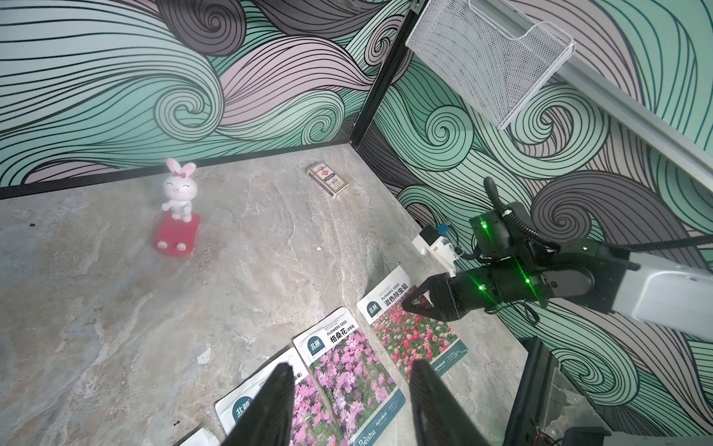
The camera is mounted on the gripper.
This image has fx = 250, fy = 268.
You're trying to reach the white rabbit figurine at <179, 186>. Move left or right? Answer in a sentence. Measured against the claw, the white rabbit figurine at <179, 186> lies left.
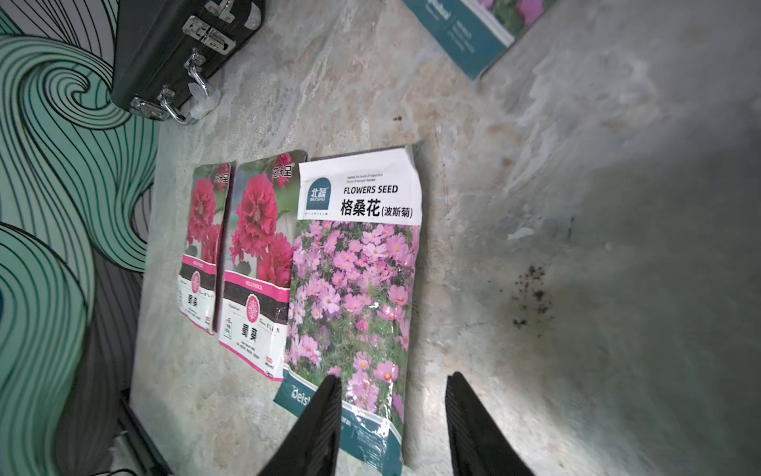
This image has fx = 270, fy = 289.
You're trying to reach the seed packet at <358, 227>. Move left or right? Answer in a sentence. Measured against the claw, the seed packet at <358, 227> lies left.
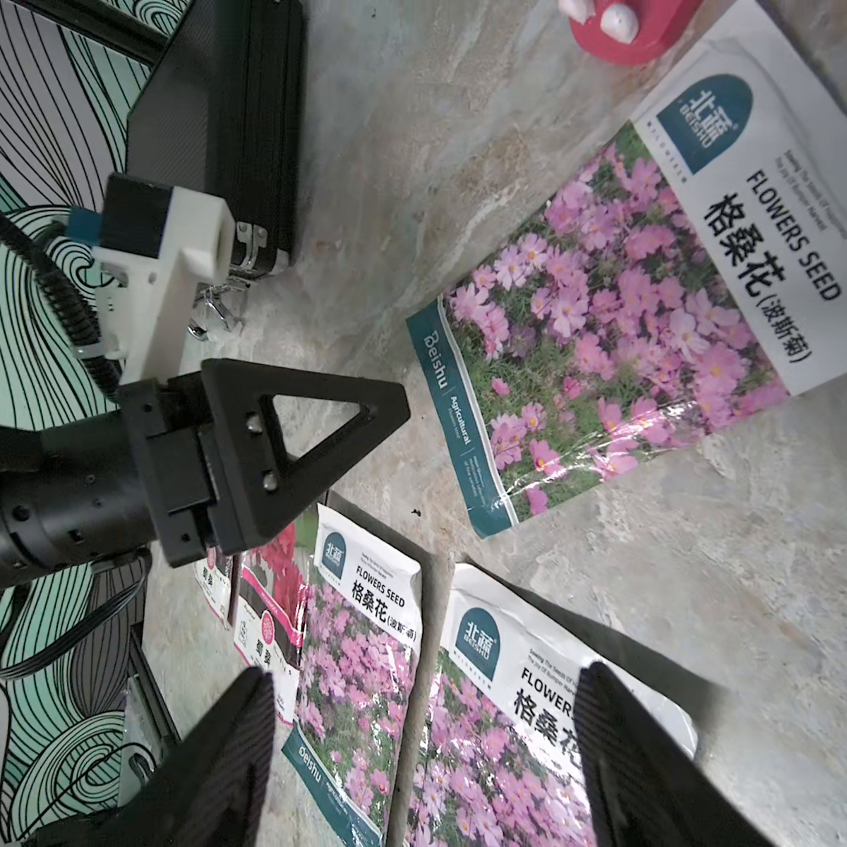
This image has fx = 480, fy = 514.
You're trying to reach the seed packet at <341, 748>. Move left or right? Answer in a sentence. Measured against the claw, the seed packet at <341, 748> lies left.
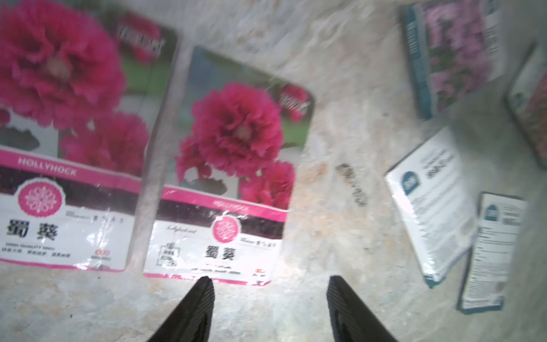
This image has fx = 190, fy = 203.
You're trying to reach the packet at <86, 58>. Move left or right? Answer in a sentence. Measured against the claw, the packet at <86, 58> lies left.
